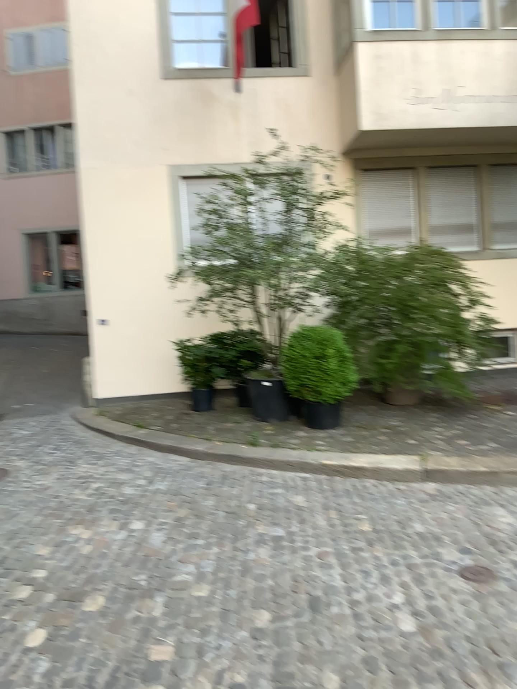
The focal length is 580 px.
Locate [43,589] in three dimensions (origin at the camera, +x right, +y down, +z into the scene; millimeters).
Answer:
(-1132, 1292, 3010)

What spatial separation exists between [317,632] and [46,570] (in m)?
1.62

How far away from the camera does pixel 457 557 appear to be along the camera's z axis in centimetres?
314

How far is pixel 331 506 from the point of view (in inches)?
158

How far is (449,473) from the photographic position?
4594 millimetres

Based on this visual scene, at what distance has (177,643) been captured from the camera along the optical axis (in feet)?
8.14

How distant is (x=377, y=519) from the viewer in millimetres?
3727

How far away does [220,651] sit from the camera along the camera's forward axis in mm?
2412

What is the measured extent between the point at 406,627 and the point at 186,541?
149 cm

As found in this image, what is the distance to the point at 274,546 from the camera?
3.38 m

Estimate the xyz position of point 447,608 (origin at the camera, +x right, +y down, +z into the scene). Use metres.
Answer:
(0.86, 1.22, 2.63)

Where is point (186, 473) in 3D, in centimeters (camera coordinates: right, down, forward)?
(-63, 112, 489)

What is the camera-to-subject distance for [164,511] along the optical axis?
13.2ft

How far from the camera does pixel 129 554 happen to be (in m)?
3.37
